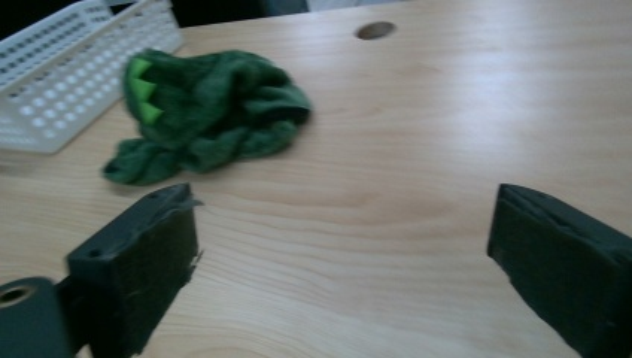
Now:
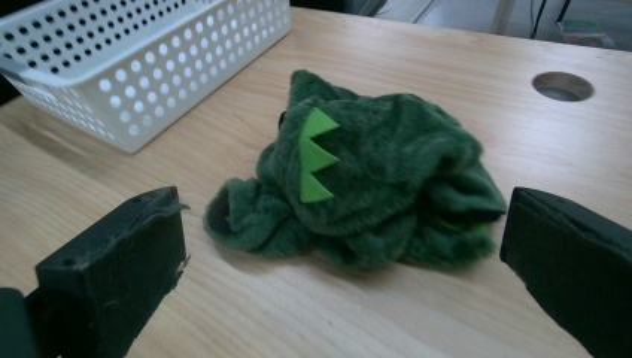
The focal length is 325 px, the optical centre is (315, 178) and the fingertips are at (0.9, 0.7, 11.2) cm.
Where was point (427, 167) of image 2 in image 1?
[225, 83]
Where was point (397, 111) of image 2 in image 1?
[217, 60]
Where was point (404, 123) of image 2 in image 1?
[220, 64]
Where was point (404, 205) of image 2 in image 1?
[221, 113]
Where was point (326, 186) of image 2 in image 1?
[158, 108]
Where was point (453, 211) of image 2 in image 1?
[259, 112]
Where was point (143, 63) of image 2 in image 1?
[45, 78]
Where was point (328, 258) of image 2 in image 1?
[189, 170]
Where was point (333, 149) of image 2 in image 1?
[155, 82]
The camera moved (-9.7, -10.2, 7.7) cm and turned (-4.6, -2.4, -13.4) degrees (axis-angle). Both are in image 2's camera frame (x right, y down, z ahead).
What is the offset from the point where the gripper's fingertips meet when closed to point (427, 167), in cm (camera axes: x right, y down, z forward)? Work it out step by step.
In image 1: (225, 83)
Lens distortion: small
Corrected for the turn = (225, 83) rotated by (4.6, 2.4, 13.4) degrees = (265, 38)
Disparity in x = 265 - 427 = -162 px
Pixels from centre = 265 - 315 = -50 px
Depth = (focal length · move right - pixels from centre · move ahead) / disparity = (325 · (-9.7) - (-50) · 7.7) / (-162) = (-3152.5 - (-385)) / (-162) = -2767.5 / (-162) = 17.1 cm
Right of the camera = (x - centre x) · depth / focal length = (427 - 315) · 17.1 / 325 = 5.9 cm
Down from the camera = (y - centre y) · depth / focal length = (167 - 178) · 17.1 / 325 = -0.6 cm
Offset = (right, down, depth) - fingertips = (5.9, -0.6, 17.1) - (0.9, 0.7, 11.2) = (5.0, -1.3, 5.9) cm
If I closed now, would that point be between the fingertips? no
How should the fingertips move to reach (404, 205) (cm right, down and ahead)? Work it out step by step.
In image 1: (221, 113)
Lens distortion: small
Corrected for the turn = (221, 113) rotated by (4.6, 2.4, 13.4) degrees = (254, 68)
Disparity in x = 254 - 404 = -150 px
Pixels from centre = 254 - 315 = -61 px
Depth = (focal length · move right - pixels from centre · move ahead) / disparity = (325 · (-9.7) - (-61) · 7.7) / (-150) = (-3152.5 - (-469.7)) / (-150) = -2682.8 / (-150) = 17.9 cm
Right of the camera = (x - centre x) · depth / focal length = (404 - 315) · 17.9 / 325 = 4.9 cm
Down from the camera = (y - centre y) · depth / focal length = (205 - 178) · 17.9 / 325 = 1.5 cm
Offset = (right, down, depth) - fingertips = (4.9, 1.5, 17.9) - (0.9, 0.7, 11.2) = (4.0, 0.8, 6.7) cm
If I closed now, would that point be between the fingertips? no
